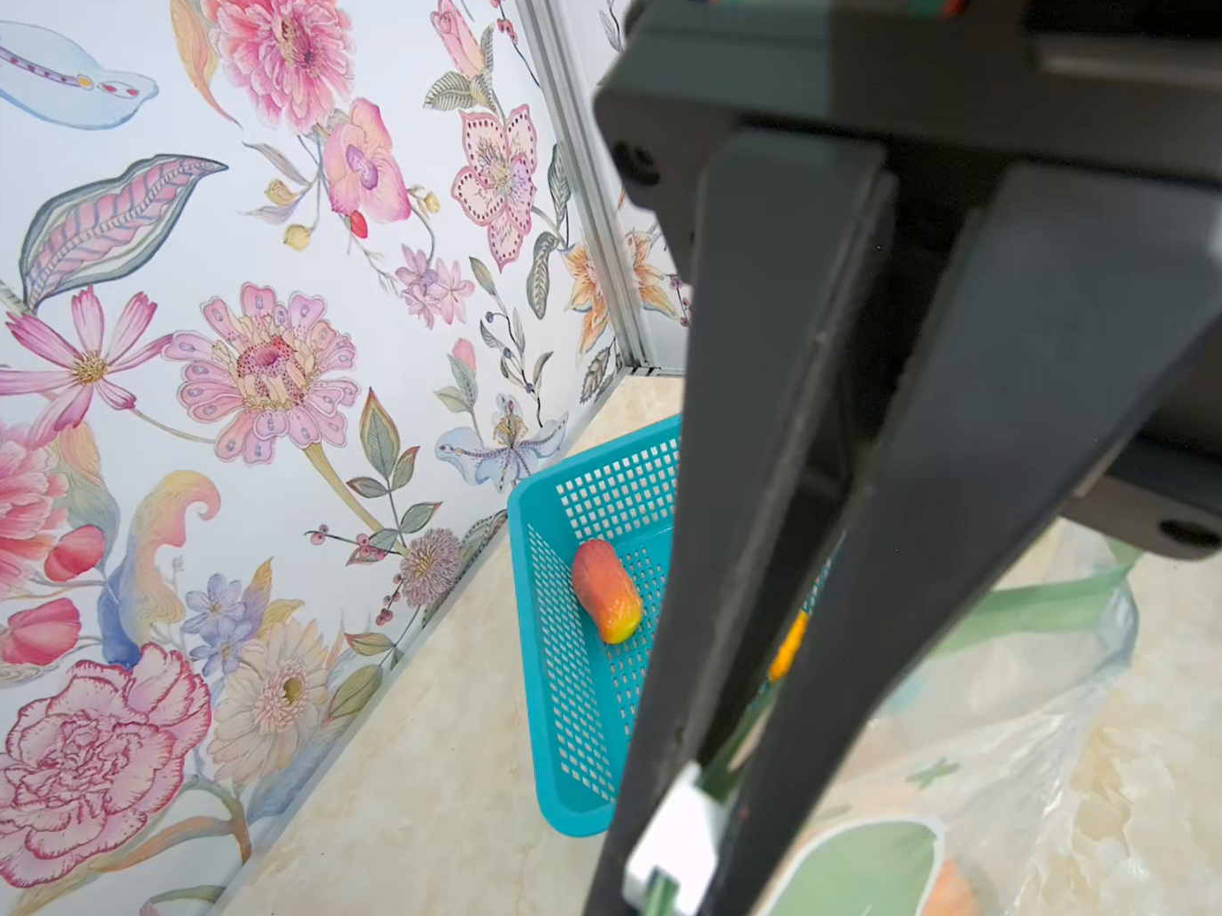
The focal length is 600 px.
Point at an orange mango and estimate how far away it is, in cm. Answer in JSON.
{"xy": [603, 584], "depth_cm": 56.6}
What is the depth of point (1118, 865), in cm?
36.6
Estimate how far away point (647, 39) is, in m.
0.072
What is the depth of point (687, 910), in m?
0.066
